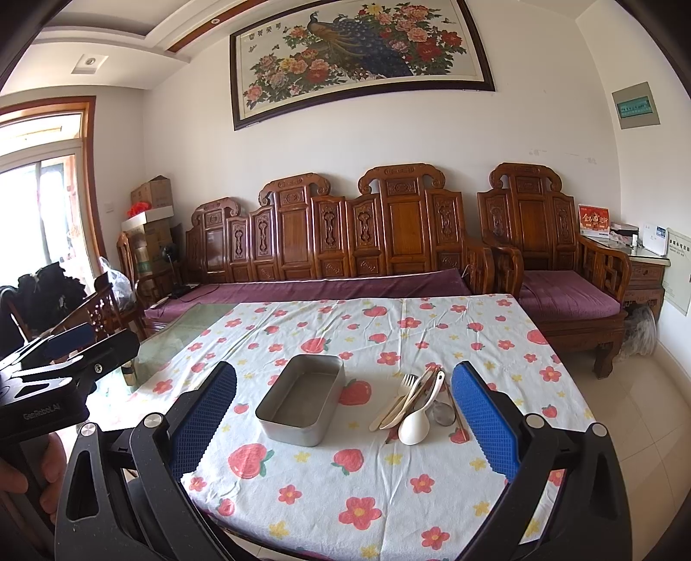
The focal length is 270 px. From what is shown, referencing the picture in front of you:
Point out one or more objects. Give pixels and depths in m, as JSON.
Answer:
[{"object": "white spoon", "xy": [416, 425], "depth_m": 0.383}, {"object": "empty rectangular metal tray", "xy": [301, 398], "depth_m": 0.518}]

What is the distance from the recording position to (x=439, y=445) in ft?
1.18

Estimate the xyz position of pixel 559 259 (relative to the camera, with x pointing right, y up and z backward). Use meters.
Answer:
(1.307, 0.193, -1.221)

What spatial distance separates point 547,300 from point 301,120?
174.4 centimetres

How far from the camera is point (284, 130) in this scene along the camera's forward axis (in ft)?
5.04

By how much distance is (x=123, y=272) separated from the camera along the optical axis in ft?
5.48

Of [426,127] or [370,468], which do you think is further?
[426,127]

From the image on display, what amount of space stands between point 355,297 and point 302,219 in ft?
2.29

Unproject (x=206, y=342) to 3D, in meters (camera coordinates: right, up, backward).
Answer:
(-0.460, -0.173, -0.796)

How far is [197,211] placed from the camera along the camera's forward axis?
1.87 m

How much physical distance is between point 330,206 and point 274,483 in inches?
59.62

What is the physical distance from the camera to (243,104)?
150.0 centimetres

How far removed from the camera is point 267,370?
626mm

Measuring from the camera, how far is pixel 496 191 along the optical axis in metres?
1.30

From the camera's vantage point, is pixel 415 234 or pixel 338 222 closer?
pixel 415 234

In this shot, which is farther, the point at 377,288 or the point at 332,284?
the point at 332,284

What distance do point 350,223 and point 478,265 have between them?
2.667 ft

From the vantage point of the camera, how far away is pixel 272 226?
1.72 metres
